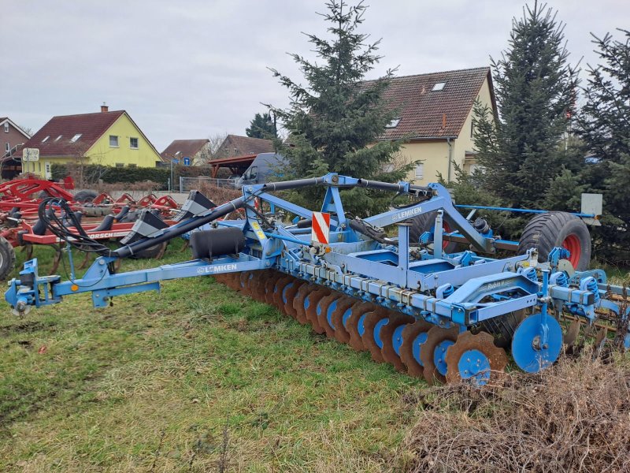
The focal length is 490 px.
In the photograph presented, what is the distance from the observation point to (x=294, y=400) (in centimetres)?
365

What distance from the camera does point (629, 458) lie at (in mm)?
2334

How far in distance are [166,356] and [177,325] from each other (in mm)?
911

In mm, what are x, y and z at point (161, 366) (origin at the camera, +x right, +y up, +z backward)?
(-1348, -1140, -4332)

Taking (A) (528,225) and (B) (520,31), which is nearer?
(A) (528,225)

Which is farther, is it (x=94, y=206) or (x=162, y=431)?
(x=94, y=206)

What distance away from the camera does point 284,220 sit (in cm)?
1052

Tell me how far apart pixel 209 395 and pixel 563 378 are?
2479 mm

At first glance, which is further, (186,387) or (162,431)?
(186,387)

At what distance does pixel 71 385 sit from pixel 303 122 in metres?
6.62

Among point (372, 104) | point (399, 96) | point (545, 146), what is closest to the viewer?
point (545, 146)

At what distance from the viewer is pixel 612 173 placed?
730 centimetres

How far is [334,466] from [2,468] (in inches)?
77.0

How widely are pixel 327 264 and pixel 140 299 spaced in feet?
10.2

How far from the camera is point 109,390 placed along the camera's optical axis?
390 cm

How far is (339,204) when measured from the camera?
5496 mm

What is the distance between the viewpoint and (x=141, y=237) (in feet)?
14.8

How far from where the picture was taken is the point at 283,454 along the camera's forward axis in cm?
294

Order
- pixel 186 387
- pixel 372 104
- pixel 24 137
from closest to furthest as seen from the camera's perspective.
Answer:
pixel 186 387, pixel 372 104, pixel 24 137

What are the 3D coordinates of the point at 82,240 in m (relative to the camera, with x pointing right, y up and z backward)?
(-1.98, -0.03, -4.20)

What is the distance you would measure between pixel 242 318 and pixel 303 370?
154cm

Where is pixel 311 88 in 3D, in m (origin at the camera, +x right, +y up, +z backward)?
(-0.07, 2.81, -9.38)

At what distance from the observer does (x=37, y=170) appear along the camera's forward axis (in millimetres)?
36875
